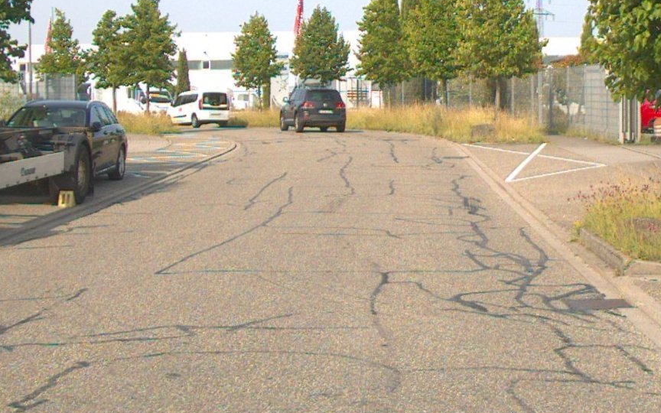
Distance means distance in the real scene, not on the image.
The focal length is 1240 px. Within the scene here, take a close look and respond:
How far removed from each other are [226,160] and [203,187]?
8.72 metres

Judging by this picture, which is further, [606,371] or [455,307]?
[455,307]

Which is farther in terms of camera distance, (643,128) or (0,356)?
(643,128)

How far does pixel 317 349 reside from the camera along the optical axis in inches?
312

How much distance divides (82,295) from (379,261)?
119 inches

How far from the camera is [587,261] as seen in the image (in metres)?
12.0

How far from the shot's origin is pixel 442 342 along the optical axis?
26.4 ft

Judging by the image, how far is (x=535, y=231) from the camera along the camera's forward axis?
14.7m

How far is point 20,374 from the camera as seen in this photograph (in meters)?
7.44

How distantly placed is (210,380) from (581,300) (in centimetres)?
384

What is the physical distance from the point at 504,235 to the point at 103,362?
24.5 ft

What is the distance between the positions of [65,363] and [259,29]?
2320 inches

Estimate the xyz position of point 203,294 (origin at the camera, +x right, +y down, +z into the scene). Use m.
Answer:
(-1.04, 0.67, 10.29)

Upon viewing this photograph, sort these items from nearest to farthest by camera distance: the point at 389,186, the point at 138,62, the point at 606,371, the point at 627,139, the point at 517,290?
the point at 606,371, the point at 517,290, the point at 389,186, the point at 627,139, the point at 138,62

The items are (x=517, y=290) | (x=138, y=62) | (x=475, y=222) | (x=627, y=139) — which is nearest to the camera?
(x=517, y=290)

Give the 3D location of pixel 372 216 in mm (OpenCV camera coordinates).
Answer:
(561, 122, 16490)

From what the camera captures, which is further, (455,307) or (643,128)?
(643,128)

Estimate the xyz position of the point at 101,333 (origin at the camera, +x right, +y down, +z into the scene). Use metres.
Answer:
(-1.56, 0.82, 8.73)

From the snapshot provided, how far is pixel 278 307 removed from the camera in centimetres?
953

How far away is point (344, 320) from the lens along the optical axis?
900 cm

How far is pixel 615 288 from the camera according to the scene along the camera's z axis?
10.3 meters

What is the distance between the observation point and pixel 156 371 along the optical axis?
7486mm

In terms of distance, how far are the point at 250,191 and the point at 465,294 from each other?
1135 cm
